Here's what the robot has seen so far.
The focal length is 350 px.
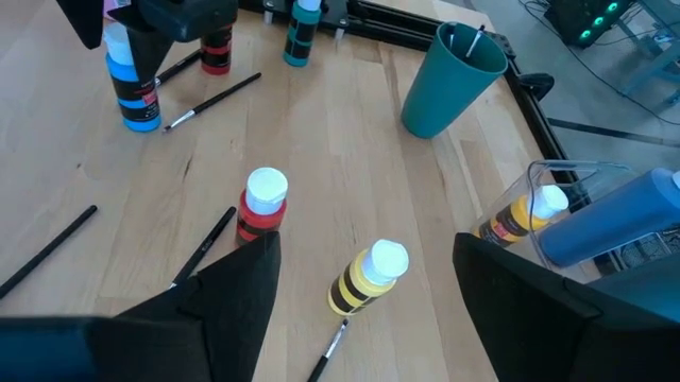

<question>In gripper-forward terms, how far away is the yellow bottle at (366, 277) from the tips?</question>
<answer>10.6 centimetres</answer>
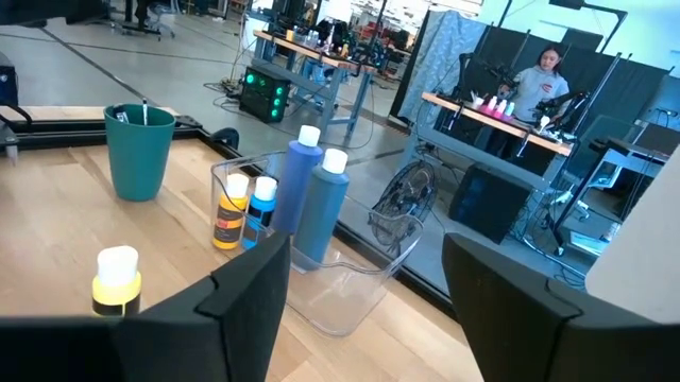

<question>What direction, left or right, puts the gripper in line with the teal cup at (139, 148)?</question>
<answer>Left</answer>
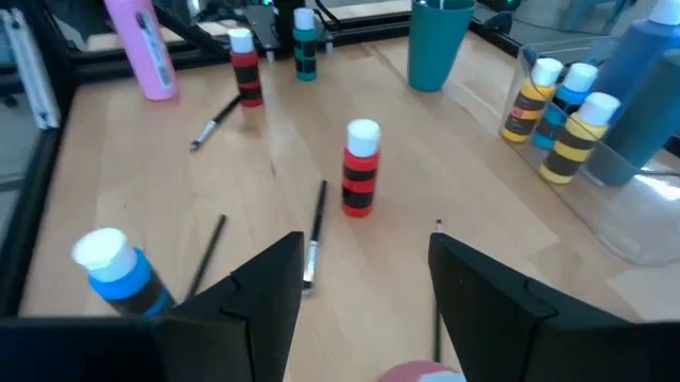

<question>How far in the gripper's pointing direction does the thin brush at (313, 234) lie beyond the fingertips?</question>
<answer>19.7 centimetres</answer>
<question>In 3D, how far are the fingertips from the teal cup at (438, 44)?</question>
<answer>43.9 centimetres</answer>
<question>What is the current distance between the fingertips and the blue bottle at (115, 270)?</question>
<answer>17.7 centimetres</answer>
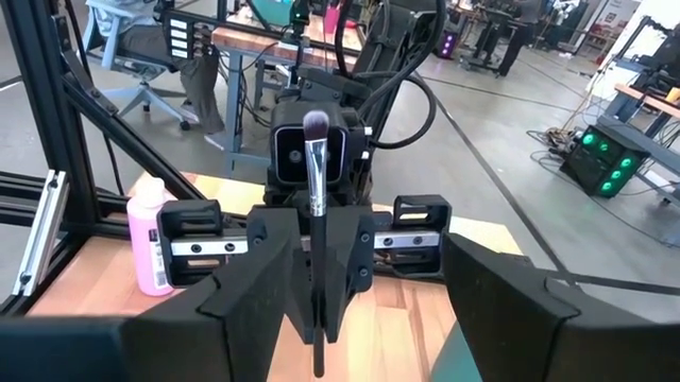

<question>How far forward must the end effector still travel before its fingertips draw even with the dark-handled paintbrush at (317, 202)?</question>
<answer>2.6 centimetres</answer>
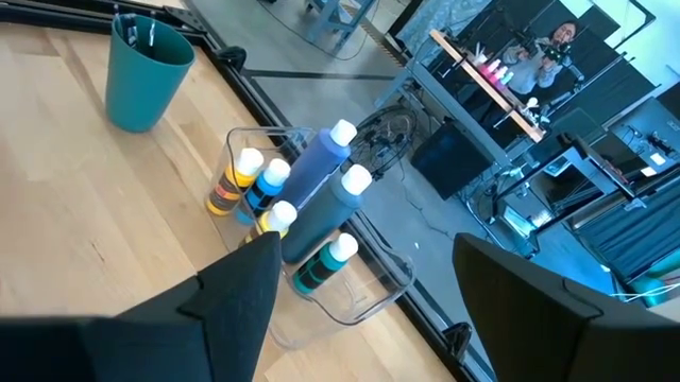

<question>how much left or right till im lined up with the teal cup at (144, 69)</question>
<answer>22.1 centimetres left</answer>
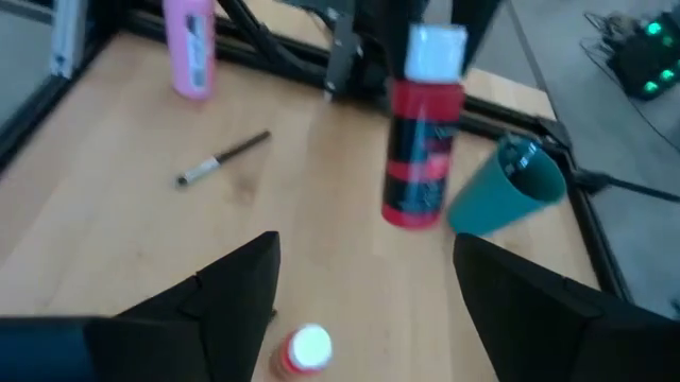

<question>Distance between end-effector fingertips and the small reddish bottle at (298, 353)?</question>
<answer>15.6 centimetres</answer>
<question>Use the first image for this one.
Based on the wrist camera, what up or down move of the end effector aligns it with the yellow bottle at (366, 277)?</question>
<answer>8.6 centimetres down</answer>
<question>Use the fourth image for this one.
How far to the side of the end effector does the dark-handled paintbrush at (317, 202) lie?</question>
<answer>1.9 centimetres left</answer>
